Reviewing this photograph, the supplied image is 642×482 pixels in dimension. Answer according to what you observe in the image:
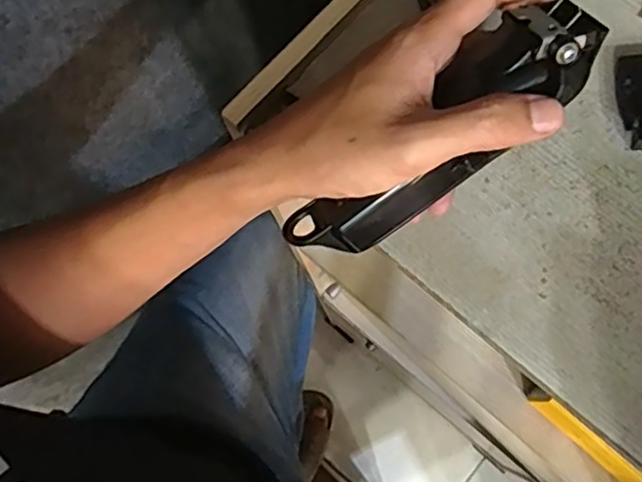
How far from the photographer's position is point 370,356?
1.215m

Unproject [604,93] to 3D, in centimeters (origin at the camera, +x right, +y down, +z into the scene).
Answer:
(16.1, -8.4, 35.5)

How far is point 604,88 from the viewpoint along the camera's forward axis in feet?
1.167

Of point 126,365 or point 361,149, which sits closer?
point 361,149

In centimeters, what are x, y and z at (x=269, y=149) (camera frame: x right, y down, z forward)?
(-2.5, -4.4, 30.5)

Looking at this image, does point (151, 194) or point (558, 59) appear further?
point (151, 194)

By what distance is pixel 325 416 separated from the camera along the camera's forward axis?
105.5cm

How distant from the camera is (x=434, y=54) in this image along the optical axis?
11.45 inches

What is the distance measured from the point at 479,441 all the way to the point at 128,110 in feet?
2.712

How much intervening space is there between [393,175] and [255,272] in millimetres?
432

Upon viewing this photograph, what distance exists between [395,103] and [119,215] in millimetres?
161

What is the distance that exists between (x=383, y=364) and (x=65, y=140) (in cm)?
74.5

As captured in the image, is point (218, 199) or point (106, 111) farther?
point (106, 111)

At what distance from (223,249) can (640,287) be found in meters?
0.472

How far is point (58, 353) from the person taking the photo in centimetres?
43.5

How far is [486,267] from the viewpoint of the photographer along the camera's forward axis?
33.7cm

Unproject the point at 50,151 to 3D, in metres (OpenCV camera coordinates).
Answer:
(-0.274, -0.092, 0.657)

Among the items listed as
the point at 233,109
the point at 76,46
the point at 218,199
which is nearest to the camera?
the point at 218,199

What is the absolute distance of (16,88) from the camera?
0.562 m

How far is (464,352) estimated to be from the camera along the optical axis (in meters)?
0.590

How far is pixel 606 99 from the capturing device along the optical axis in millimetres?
354

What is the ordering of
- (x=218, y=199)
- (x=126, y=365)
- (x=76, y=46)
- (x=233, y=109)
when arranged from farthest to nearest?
(x=126, y=365), (x=76, y=46), (x=233, y=109), (x=218, y=199)

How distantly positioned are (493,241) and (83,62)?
445 mm
